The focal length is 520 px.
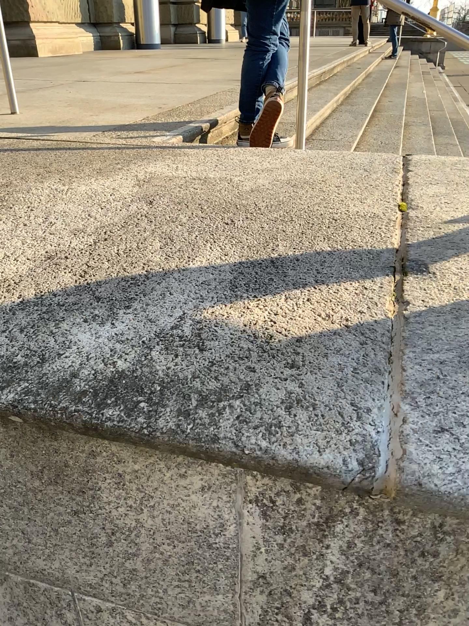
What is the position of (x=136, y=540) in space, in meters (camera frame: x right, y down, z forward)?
(-0.16, 0.38, 0.85)

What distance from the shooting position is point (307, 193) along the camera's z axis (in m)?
1.23

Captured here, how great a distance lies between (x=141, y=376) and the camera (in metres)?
0.62

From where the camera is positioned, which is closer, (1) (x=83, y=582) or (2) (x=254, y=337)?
(2) (x=254, y=337)

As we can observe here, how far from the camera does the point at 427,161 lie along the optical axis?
156 centimetres

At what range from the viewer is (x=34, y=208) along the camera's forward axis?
46.1 inches

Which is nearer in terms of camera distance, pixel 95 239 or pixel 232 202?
pixel 95 239

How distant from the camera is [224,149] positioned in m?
1.73

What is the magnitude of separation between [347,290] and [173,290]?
27cm

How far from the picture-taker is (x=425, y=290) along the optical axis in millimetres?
788

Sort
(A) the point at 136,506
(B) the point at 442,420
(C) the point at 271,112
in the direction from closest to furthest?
(B) the point at 442,420 < (A) the point at 136,506 < (C) the point at 271,112

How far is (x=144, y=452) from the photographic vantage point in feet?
2.41

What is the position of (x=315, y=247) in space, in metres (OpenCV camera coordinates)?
(0.15, -0.11, 0.94)

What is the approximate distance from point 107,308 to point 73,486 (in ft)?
0.99

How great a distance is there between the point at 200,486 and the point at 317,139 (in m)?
3.14

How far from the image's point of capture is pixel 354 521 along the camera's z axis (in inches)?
26.9

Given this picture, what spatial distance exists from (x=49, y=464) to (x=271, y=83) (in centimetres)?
212

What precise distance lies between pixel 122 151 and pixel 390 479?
147 centimetres

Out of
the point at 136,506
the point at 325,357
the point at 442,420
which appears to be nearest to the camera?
the point at 442,420

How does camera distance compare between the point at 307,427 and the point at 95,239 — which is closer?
the point at 307,427

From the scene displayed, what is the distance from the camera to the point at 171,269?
2.86 ft

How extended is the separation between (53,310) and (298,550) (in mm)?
494

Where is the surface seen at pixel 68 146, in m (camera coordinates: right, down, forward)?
(-0.57, -0.55, 1.79)
